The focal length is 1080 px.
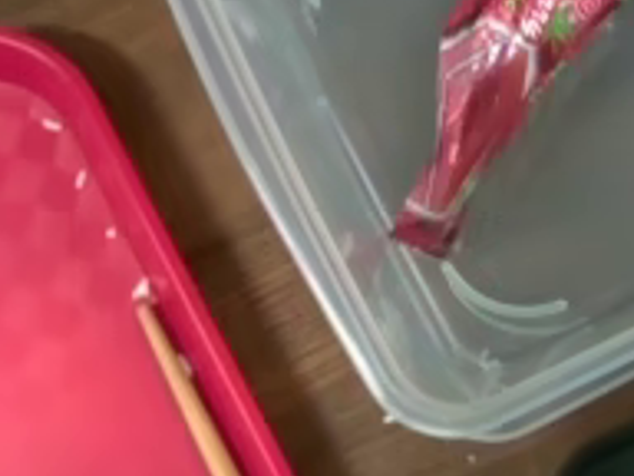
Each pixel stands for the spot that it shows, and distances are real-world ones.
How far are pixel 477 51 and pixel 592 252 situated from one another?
0.227ft

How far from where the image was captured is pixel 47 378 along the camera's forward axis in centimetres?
34.1

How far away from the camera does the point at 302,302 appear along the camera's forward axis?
0.332 metres

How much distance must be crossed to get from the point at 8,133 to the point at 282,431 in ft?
0.416

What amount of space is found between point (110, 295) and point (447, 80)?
4.76 inches

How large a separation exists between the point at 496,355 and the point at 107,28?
0.534ft

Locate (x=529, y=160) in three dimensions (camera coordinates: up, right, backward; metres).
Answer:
(0.024, 0.065, -0.320)

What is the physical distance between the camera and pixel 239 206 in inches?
13.36

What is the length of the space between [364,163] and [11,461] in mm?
137

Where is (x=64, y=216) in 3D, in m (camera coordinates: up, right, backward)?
(0.007, -0.075, -0.346)

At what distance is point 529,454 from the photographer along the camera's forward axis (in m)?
0.311

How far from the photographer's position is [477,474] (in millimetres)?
314

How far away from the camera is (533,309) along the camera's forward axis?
31.3cm

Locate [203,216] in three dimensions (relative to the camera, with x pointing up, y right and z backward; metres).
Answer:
(0.007, -0.033, -0.341)

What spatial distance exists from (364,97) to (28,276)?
0.381ft

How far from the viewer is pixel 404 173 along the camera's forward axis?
1.069 ft

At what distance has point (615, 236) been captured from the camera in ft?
1.025

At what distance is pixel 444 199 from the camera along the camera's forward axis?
0.307m
